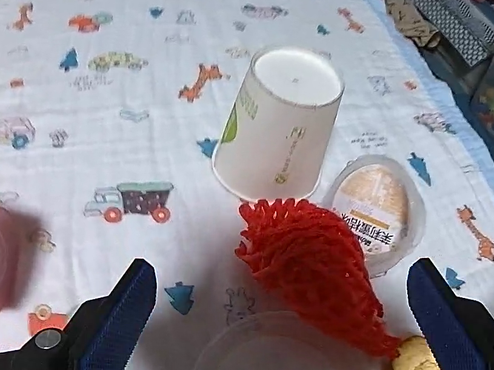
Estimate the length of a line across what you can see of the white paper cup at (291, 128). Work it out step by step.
True size ≈ 5.7 cm
Endpoints: (231, 112), (329, 139)
Size in the image = √((329 − 231)² + (139 − 112)²) = 102 px
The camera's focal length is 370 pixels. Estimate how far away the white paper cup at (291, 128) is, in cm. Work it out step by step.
Distance from the camera = focal length × true size ÷ size in the image = 370 × 5.7 ÷ 102 = 20.7 cm
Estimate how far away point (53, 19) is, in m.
0.31
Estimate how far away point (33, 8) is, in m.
0.32
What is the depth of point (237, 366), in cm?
17.4
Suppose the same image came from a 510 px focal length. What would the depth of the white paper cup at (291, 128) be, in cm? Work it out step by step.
Distance from the camera = focal length × true size ÷ size in the image = 510 × 5.7 ÷ 102 = 28.5 cm
